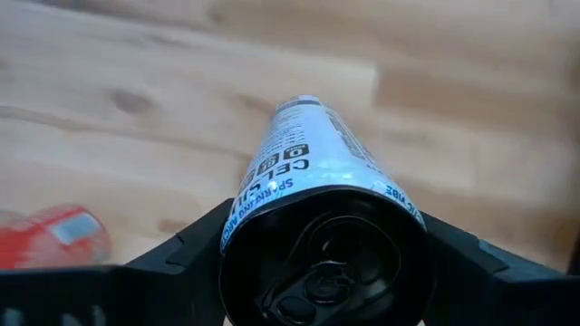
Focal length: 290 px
- Camera-to-spot at pixel column 482, row 245 range (centimetres)? Tell me briefly.
- It's 7.2 cm away.
- Camera-to-spot at pixel column 77, row 46 range (centimetres)? Tell me briefly.
- It's 24.5 cm away.
- Camera-to-spot at pixel column 304, row 64 range (centimetres)? Tell me briefly.
- It's 24.4 cm away.
